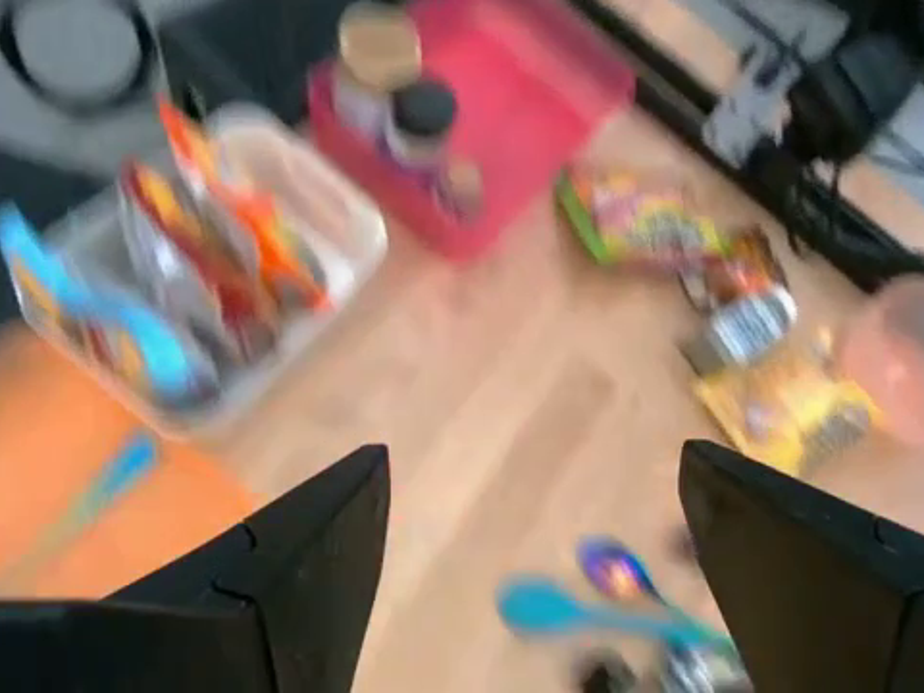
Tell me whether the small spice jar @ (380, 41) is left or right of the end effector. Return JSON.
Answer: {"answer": "left"}
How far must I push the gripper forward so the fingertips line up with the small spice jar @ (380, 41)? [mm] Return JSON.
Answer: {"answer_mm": 394}
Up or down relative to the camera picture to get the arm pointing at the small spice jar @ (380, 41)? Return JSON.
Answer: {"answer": "up"}
